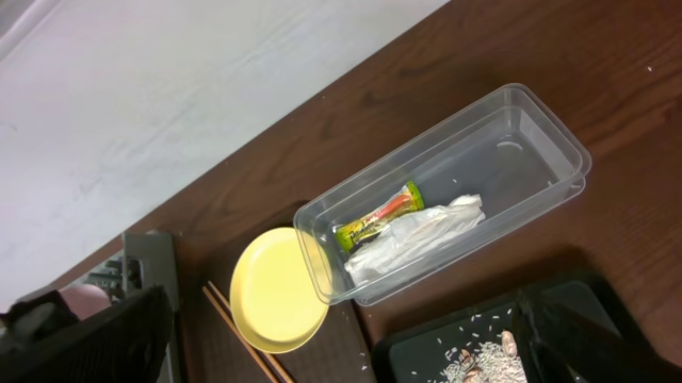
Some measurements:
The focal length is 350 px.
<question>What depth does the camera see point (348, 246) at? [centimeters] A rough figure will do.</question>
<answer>around 50 centimeters</answer>
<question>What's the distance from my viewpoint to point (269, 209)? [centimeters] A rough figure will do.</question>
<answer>around 61 centimeters</answer>
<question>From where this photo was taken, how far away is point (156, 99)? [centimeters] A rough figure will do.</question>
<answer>around 54 centimeters</answer>
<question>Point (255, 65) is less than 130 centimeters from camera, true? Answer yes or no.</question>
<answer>yes</answer>
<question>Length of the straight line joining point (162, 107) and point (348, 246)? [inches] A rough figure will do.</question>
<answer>around 15 inches</answer>
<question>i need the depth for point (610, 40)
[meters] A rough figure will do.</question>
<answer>around 0.45 meters</answer>
